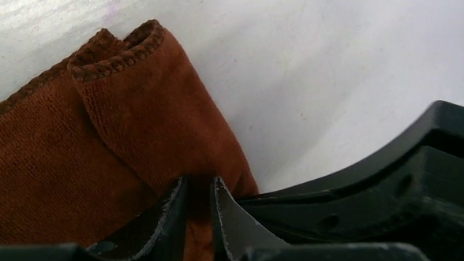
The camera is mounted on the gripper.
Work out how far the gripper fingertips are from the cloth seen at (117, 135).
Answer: 4.5 centimeters
